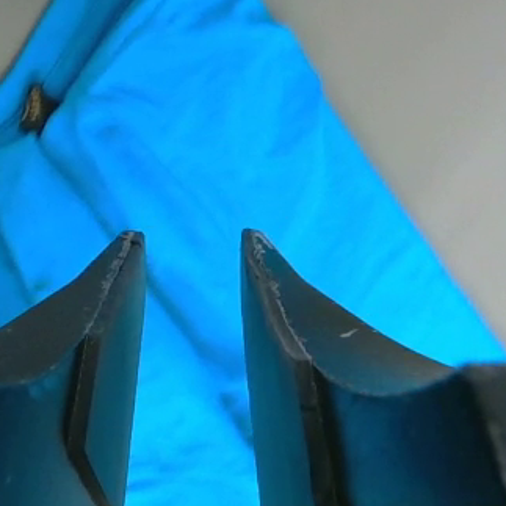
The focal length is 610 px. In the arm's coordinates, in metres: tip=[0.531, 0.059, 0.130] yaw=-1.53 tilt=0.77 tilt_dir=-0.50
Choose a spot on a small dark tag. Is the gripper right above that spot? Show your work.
Small dark tag: pixel (35, 108)
Going straight down, the gripper lands at: (81, 167)
Gap right in the image ≈ -0.015 m
Gap up in the image ≈ 0.023 m
Image right, in the arm's axes = (cos(yaw), sin(yaw)) = (cos(-1.53), sin(-1.53)) = (0.041, -0.999)
Image up, in the arm's axes = (-sin(yaw), cos(yaw)) = (0.999, 0.041)
Move = gap right × image right + gap up × image up = -0.015 × (0.041, -0.999) + 0.023 × (0.999, 0.041) = (0.022, 0.016) m
Target = tip + move = (0.531, 0.059) + (0.022, 0.016) = (0.553, 0.075) m
Length of the move = √(0.022² + 0.016²) = 0.027 m
Lined up (within 0.02 m)? 0.027 ≥ 0.02, so no
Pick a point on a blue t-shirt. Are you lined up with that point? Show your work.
Blue t-shirt: pixel (195, 151)
Going straight down, the gripper lands at: (81, 167)
Gap right in the image ≈ 0.048 m
Gap up in the image ≈ 0.002 m
Image right, in the arm's axes = (cos(yaw), sin(yaw)) = (cos(-1.53), sin(-1.53)) = (0.041, -0.999)
Image up, in the arm's axes = (-sin(yaw), cos(yaw)) = (0.999, 0.041)
Move = gap right × image right + gap up × image up = 0.048 × (0.041, -0.999) + 0.002 × (0.999, 0.041) = (0.004, -0.048) m
Target = tip + move = (0.531, 0.059) + (0.004, -0.048) = (0.535, 0.011) m
Length of the move = √(0.004² + (-0.048)²) = 0.048 m
Lined up (within 0.02 m)? 0.048 ≥ 0.02, so no
